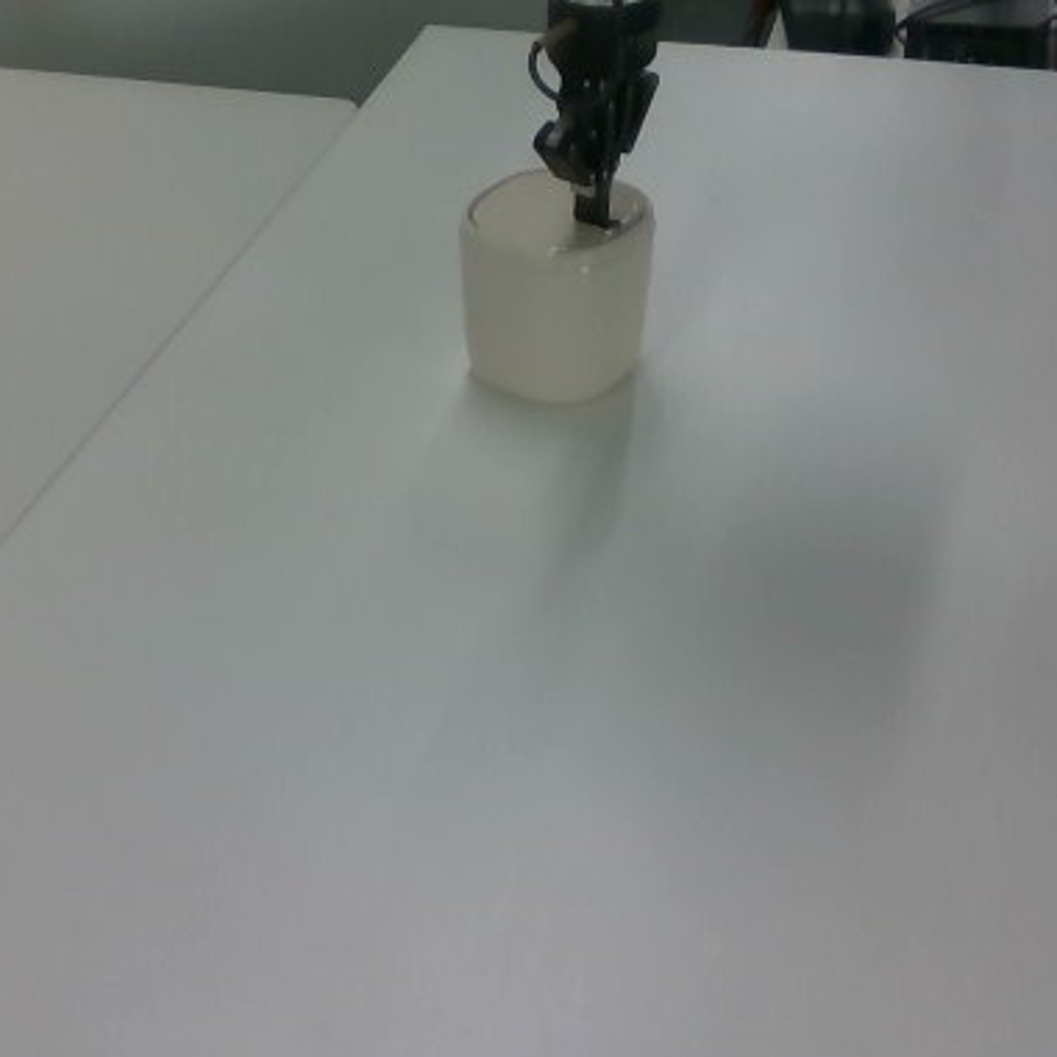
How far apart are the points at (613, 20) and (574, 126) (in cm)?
8.7
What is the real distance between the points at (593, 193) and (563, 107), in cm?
8.4
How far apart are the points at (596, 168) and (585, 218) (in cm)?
4.5
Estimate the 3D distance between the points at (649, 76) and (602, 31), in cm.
11.1
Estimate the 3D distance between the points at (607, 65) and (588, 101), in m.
0.031
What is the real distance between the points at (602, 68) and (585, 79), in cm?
1.4
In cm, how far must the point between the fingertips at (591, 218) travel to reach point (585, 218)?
1.6
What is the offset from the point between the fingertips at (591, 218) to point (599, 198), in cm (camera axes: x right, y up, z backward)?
0.2, 1.0, 2.4
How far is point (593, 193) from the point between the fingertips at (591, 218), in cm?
3.0
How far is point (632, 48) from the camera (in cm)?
110.9
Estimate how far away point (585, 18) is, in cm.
109.6
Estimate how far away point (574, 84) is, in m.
1.129
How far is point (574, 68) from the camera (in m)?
1.121
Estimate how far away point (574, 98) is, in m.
1.137
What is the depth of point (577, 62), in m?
1.118
